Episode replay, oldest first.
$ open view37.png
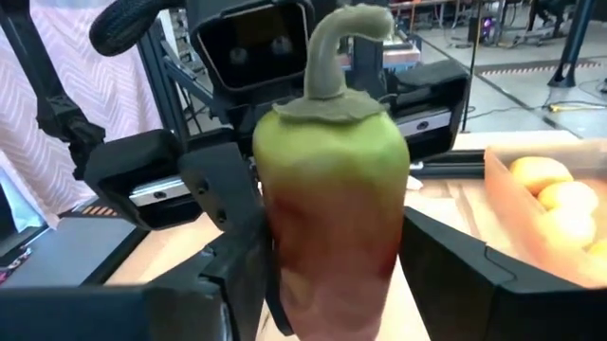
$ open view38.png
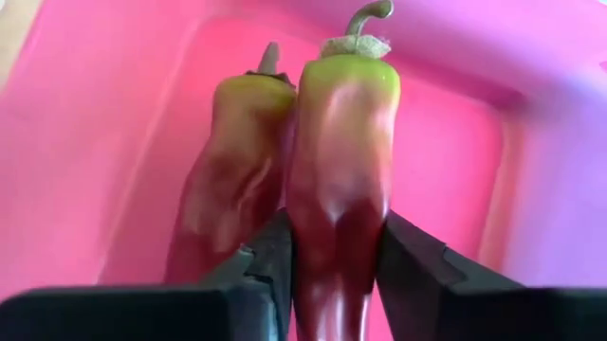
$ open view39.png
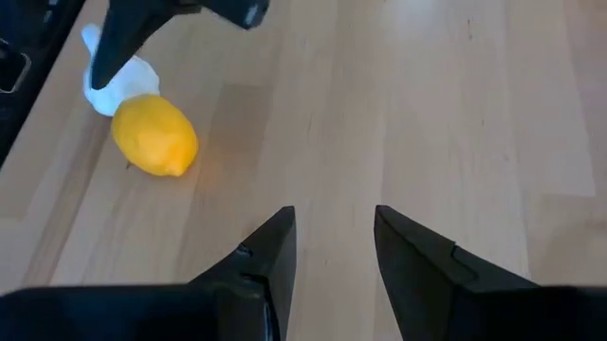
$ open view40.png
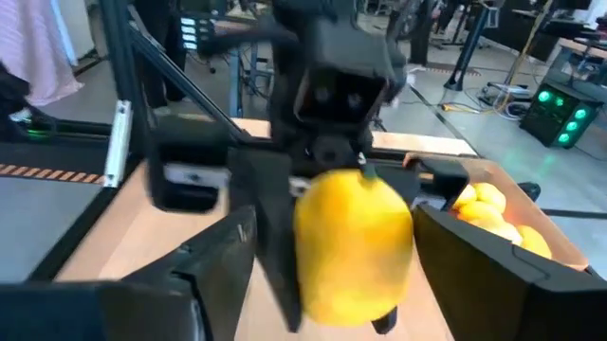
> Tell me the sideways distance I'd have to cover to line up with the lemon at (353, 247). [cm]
right 0.5
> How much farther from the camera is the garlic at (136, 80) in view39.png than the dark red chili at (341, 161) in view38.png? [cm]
16.2
